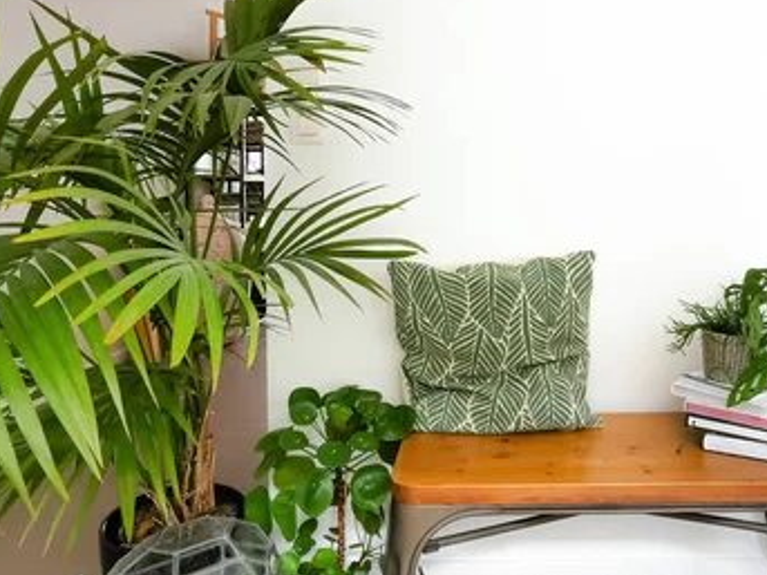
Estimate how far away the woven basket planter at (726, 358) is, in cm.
159.1
